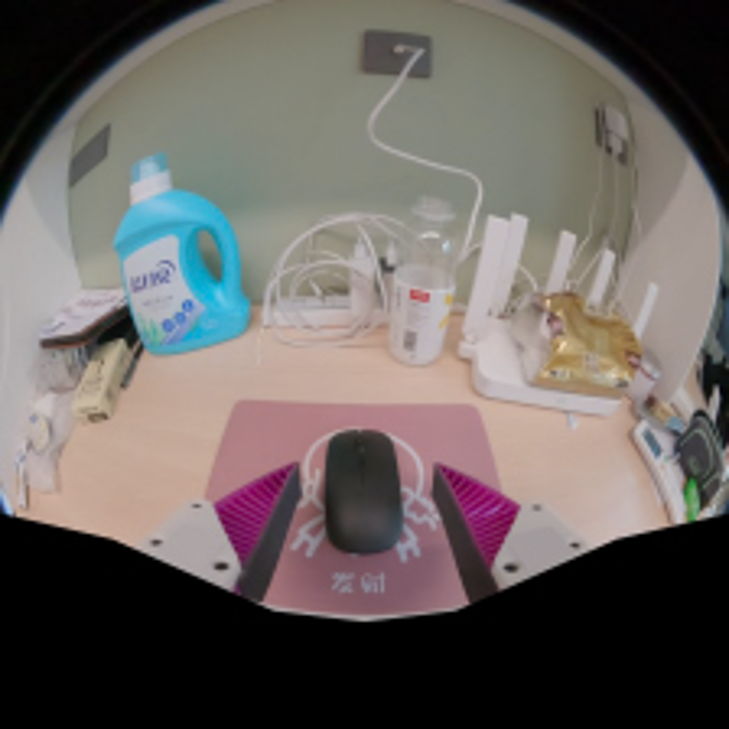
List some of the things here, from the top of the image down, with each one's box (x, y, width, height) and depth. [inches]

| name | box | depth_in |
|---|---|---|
| blue detergent bottle | [114, 153, 137, 202] | 11.7 |
| clear plastic bottle | [391, 195, 68, 169] | 10.3 |
| white cable | [260, 212, 147, 133] | 13.7 |
| white wifi router | [459, 215, 198, 202] | 12.7 |
| white power adapter | [348, 241, 26, 78] | 13.1 |
| gold snack bag | [530, 293, 111, 107] | 9.5 |
| white power strip | [264, 296, 123, 33] | 14.7 |
| pink mouse pad | [205, 400, 293, 218] | 6.4 |
| black computer mouse | [325, 430, 79, 123] | 7.5 |

